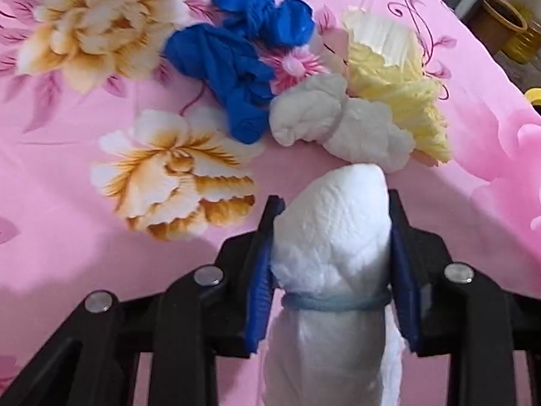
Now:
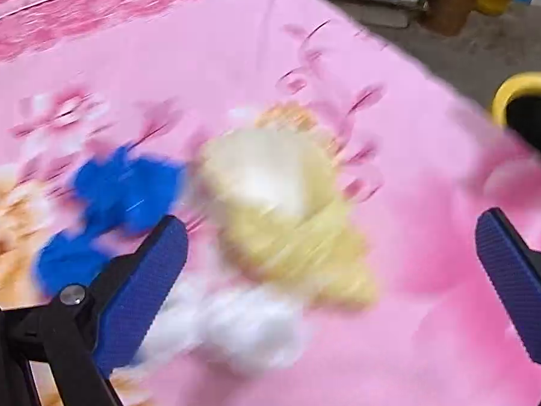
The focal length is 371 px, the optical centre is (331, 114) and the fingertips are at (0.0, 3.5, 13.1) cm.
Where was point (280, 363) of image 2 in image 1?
[389, 165]
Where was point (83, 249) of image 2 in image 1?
[237, 39]
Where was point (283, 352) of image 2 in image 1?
[390, 158]
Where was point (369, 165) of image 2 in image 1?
[444, 82]
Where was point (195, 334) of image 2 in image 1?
[333, 117]
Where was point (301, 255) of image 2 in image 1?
[412, 96]
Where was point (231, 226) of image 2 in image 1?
[359, 65]
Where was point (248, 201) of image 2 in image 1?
[375, 53]
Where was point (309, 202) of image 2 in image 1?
[413, 74]
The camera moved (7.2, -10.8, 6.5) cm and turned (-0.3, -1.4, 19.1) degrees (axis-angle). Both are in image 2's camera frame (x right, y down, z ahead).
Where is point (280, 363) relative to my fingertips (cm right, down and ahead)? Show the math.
Match in image 1: (389, 165)
Lens distortion: too large to triangulate
Depth by eye ~ 15.8 cm
Right of the camera ~ -2.6 cm
Down from the camera ~ 12.8 cm
Offset = (right, down, depth) - fingertips = (-2.6, 12.8, 15.8) - (0.0, 3.5, 13.1) = (-2.6, 9.3, 2.7) cm
Would closing now pinch that exact spot? no
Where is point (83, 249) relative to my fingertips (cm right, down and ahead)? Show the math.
Match in image 1: (237, 39)
Lens distortion: too large to triangulate
Depth by eye ~ 17.0 cm
Right of the camera ~ -14.5 cm
Down from the camera ~ 7.8 cm
Offset = (right, down, depth) - fingertips = (-14.5, 7.8, 17.0) - (0.0, 3.5, 13.1) = (-14.5, 4.3, 3.9) cm
Would closing now pinch that exact spot? no
